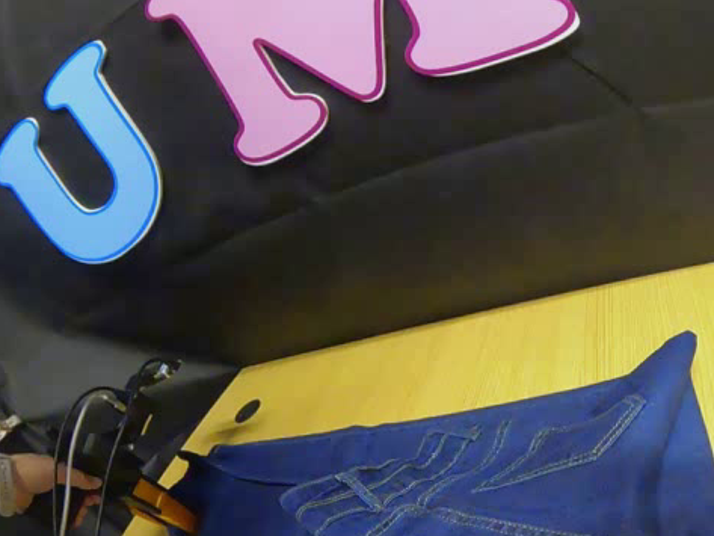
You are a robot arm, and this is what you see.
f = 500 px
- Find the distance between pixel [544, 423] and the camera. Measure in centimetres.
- Estimated at 38.6 centimetres.
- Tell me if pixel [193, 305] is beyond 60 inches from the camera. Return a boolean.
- false
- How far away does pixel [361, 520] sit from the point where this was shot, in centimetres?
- I'd estimate 32.9 centimetres.
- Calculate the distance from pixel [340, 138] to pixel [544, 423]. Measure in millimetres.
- My estimate is 374 millimetres.
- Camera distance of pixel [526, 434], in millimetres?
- Roughly 389 millimetres from the viewpoint.
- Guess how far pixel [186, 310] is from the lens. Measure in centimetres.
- 75.1 centimetres.
